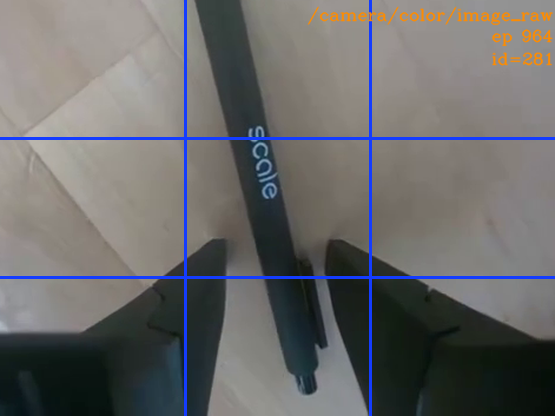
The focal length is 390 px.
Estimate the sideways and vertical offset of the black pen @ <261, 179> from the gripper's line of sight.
Left by 0.5 cm, then up by 3.1 cm.

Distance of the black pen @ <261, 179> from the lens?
8.5 cm.

